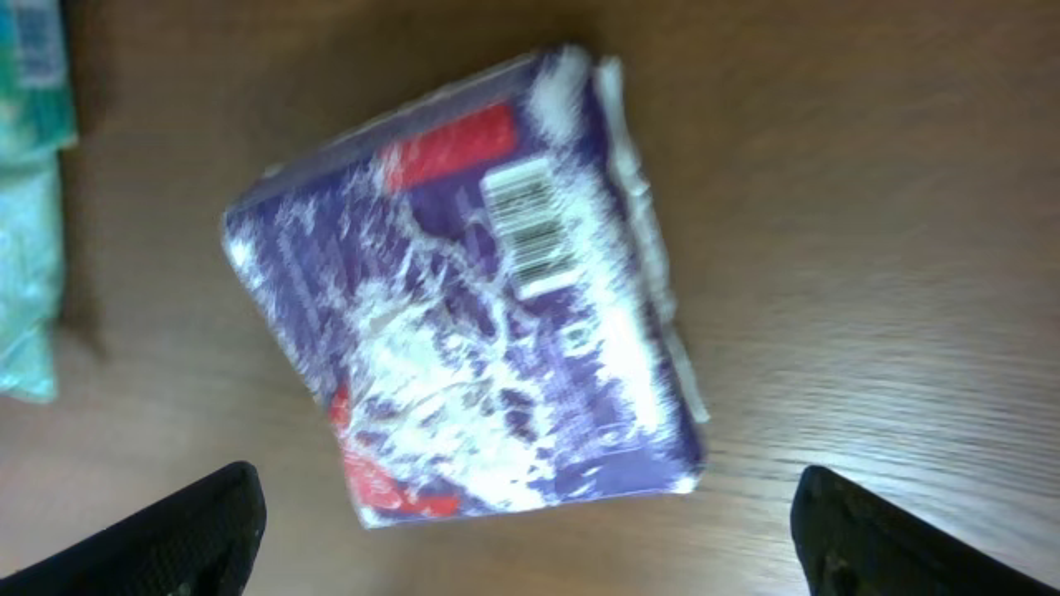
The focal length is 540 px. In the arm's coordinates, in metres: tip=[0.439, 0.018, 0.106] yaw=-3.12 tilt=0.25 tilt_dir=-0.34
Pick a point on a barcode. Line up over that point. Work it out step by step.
Barcode: at (534, 232)
Going straight down, the gripper lands at: (573, 358)
Gap right in the picture ≈ -0.010 m
Gap up in the picture ≈ 0.034 m
Picture right, in the arm's axes = (cos(yaw), sin(yaw)) = (cos(-3.12), sin(-3.12)) = (-1.000, -0.022)
Picture up, in the arm's axes = (-sin(yaw), cos(yaw)) = (0.022, -1.000)
Move = gap right × picture right + gap up × picture up = -0.010 × (-1.000, -0.022) + 0.034 × (0.022, -1.000) = (0.011, -0.034) m
New position = tip + move = (0.439, 0.018) + (0.011, -0.034) = (0.450, -0.016) m
Distance to move = √(0.011² + (-0.034)²) = 0.036 m
Lined up already (within 0.02 m)? 0.036 ≥ 0.02, so no
